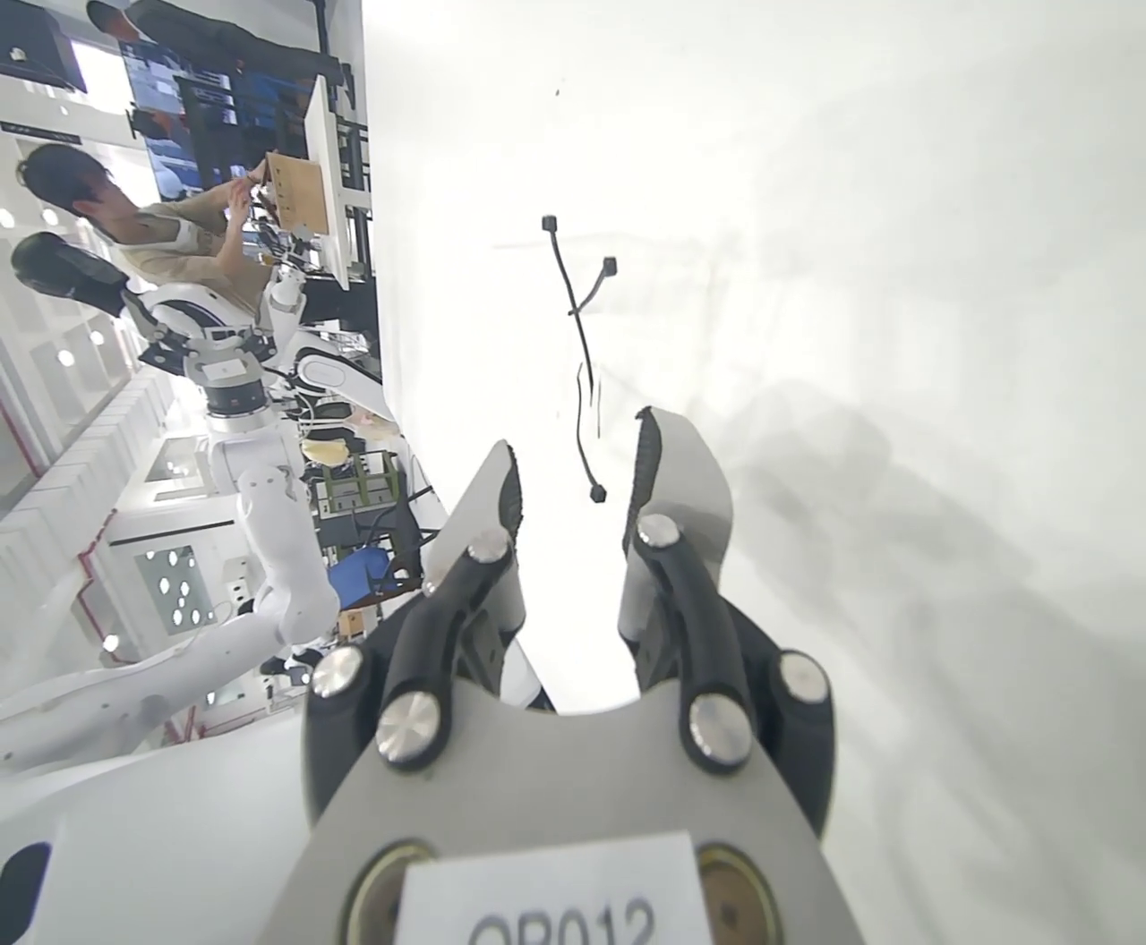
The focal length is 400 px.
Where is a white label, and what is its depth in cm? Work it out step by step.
Location: (619, 890)
Endpoints: (403, 888), (700, 888)
Size in the image = 700 - 403 = 297 px
Real size ≈ 3.2 cm
Depth = focal length · real size / size in the image = 400 · 3.2 / 297 = 4.3 cm
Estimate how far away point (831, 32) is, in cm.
9.4
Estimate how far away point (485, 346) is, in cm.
31.6
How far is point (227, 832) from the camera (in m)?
0.355
